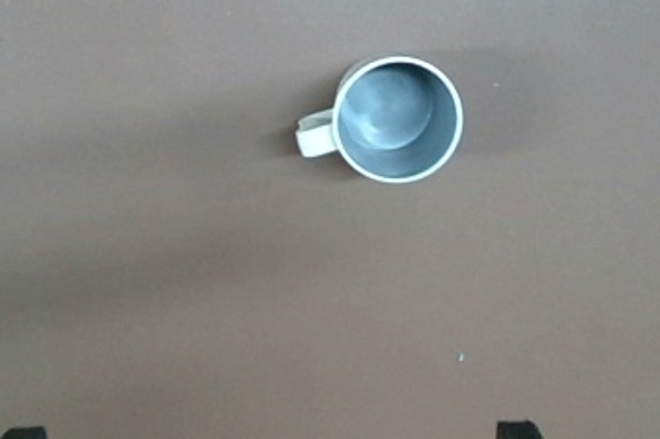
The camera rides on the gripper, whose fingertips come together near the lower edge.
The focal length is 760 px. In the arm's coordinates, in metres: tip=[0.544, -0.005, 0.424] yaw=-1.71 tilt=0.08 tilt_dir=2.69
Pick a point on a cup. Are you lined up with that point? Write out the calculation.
Cup: at (392, 122)
Going straight down, the gripper lands at: (317, 143)
Error right in the image ≈ 0.056 m
Error up in the image ≈ 0.009 m
Image right, in the arm's axes = (cos(yaw), sin(yaw)) = (cos(-1.71), sin(-1.71)) = (-0.139, -0.990)
Image up, in the arm's axes = (-sin(yaw), cos(yaw)) = (0.990, -0.139)
Move = error right × image right + error up × image up = 0.056 × (-0.139, -0.990) + 0.009 × (0.990, -0.139) = (0.001, -0.057) m
New position = tip + move = (0.544, -0.005) + (0.001, -0.057) = (0.545, -0.062) m
Distance to move = √(0.001² + (-0.057)²) = 0.057 m
Lined up (within 0.02 m)? 0.057 ≥ 0.02, so no
